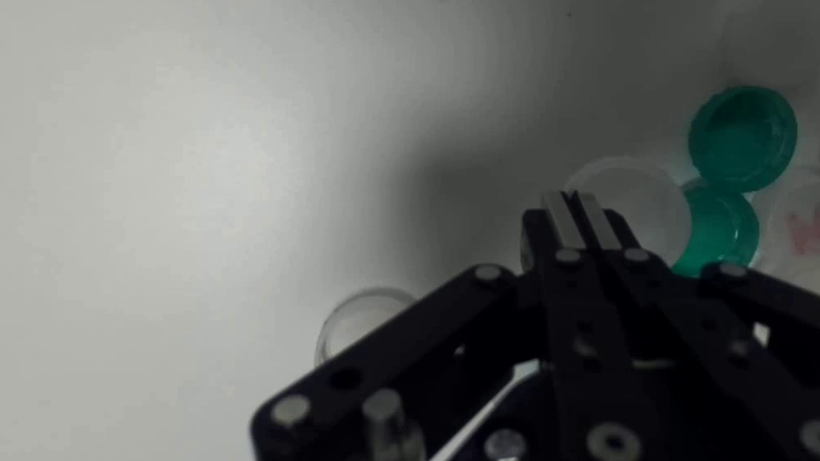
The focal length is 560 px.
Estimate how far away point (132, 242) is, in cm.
19.0
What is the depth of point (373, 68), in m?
0.192
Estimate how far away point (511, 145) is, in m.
0.206
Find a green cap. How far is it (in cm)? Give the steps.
Pixel: (744, 125)
Edges: (692, 123), (793, 151)
Apparent size = √((793 − 692)² + (151 − 123)²) = 105 px
Actual size ≈ 4.2 cm
Distance from the camera = focal length × actual size / apparent size = 560 × 4.2 / 105 = 22.4 cm
